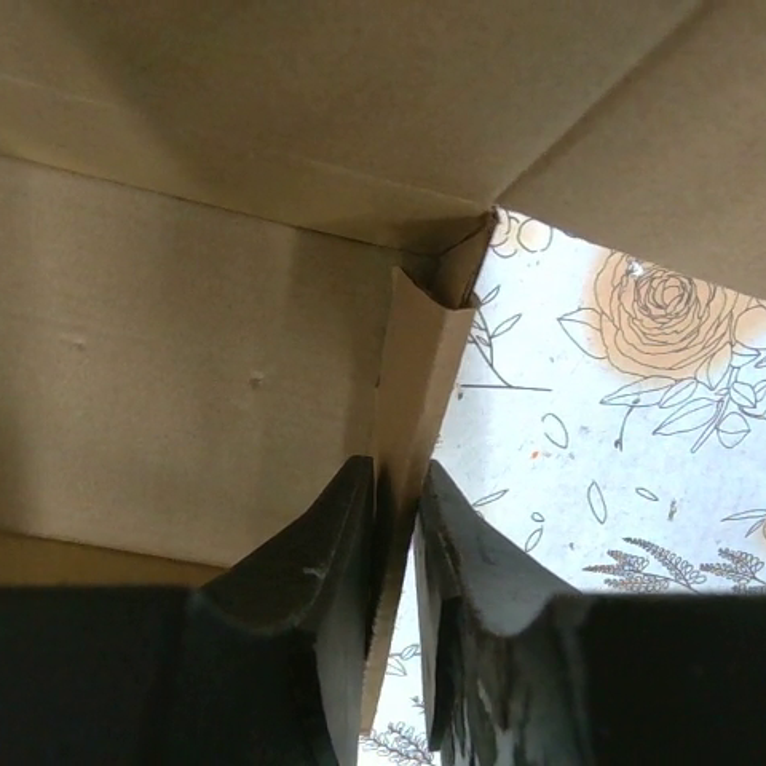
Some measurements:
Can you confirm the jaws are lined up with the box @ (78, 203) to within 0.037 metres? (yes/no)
No.
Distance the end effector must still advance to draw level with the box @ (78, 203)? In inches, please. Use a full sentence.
Along the tool axis, the box @ (78, 203) sits beyond the tool tip by 1.8 inches.
